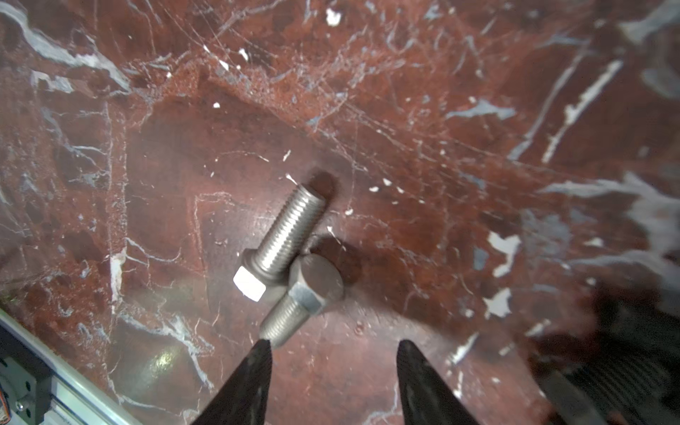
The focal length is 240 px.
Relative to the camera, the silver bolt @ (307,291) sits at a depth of 95 mm.
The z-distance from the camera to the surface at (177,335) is 157 mm.
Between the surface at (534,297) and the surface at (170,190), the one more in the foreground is the surface at (534,297).
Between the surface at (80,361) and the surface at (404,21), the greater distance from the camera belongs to the surface at (80,361).
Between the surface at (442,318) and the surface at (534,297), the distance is 35 mm.
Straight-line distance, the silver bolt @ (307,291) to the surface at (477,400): 93 mm.
